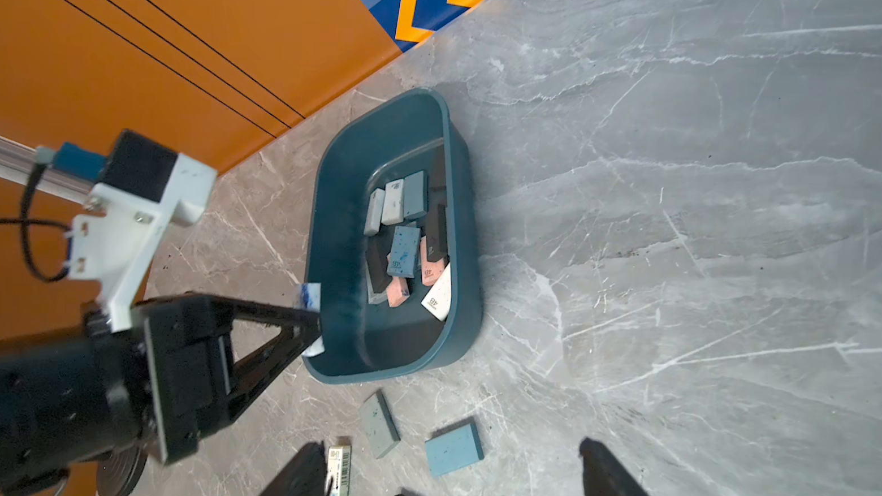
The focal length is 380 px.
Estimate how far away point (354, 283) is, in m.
0.398
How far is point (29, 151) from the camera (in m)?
0.613
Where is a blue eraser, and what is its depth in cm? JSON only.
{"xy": [455, 451], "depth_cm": 29.1}
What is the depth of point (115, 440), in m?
0.168
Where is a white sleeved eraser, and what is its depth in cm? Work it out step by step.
Location: (376, 206)
Opposite edges: (370, 235), (379, 188)
Size in the image = √((379 - 370)² + (235 - 188)²) = 48 px
Actual size ≈ 4.9 cm
Depth = focal length · actual size / size in the image = 380 · 4.9 / 48 = 38.8 cm
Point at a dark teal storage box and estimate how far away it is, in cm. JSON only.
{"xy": [383, 343], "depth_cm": 36.5}
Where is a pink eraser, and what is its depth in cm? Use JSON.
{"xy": [432, 267], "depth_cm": 35.1}
